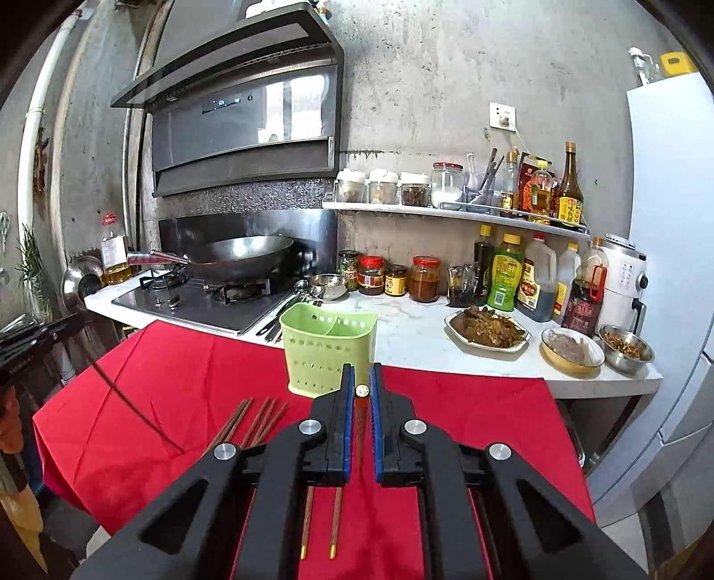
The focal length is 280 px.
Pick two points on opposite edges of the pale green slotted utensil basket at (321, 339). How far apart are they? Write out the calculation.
Real size ≈ 13.7 cm
Edges: (284, 348), (373, 356)
Size in the image = sqrt((373 - 284)^2 + (356 - 348)^2) = 89 px
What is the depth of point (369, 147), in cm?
76.5
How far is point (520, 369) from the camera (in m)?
0.507
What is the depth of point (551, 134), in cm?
59.4
